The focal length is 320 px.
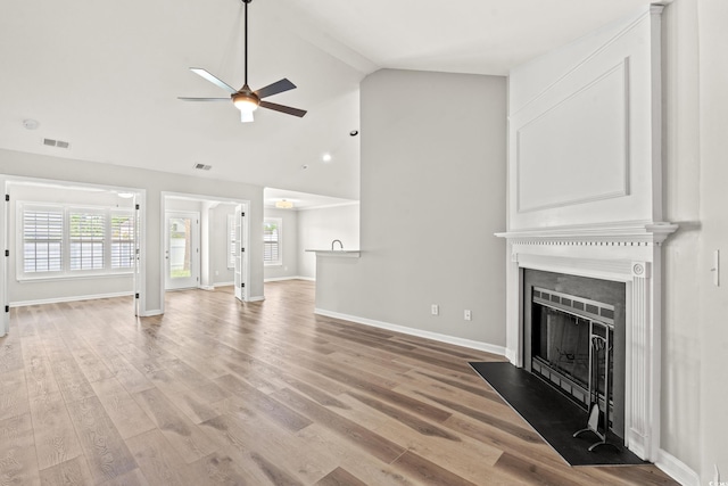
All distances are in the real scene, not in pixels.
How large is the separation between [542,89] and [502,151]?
77 centimetres

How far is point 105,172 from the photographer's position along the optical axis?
518 cm

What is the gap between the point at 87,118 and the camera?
4.21 m

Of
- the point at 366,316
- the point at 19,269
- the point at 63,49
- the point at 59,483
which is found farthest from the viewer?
the point at 19,269

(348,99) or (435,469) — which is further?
(348,99)

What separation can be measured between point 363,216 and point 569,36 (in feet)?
10.2

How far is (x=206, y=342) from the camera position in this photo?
4.01 metres

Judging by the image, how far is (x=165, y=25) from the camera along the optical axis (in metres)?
3.28

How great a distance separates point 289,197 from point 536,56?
7.34m

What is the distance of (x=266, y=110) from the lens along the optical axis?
495cm

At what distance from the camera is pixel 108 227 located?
291 inches

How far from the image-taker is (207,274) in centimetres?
870

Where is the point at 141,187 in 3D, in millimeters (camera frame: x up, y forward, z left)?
(956, 5512, 3815)

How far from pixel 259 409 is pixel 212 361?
1251 mm

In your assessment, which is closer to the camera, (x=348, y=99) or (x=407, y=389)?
(x=407, y=389)

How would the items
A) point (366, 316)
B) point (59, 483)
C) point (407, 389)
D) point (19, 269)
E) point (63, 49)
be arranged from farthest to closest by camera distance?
point (19, 269), point (366, 316), point (63, 49), point (407, 389), point (59, 483)

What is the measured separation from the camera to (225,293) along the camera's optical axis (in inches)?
313

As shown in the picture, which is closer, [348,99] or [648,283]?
[648,283]

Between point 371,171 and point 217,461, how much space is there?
3.88 m

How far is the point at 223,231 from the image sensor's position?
910cm

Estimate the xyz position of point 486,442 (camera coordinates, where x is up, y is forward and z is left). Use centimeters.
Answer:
(-123, 199, -76)

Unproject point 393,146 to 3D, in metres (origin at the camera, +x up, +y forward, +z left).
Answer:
(1.36, 4.51, -0.41)

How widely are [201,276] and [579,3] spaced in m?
9.29
